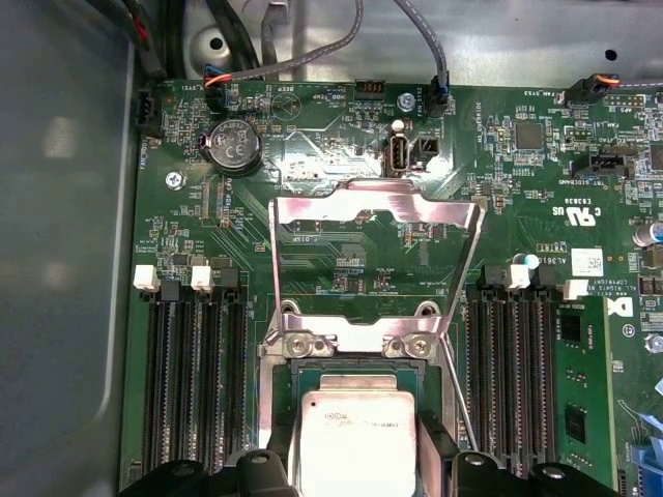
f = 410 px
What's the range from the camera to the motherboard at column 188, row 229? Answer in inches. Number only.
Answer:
6.5
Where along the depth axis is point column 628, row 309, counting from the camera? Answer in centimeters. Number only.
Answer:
16.5
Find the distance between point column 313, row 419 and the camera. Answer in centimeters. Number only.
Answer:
14.8
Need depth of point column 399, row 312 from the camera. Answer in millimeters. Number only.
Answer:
163
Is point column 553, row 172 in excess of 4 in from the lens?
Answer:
Yep
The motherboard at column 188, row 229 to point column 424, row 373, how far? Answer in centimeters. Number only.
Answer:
10.9
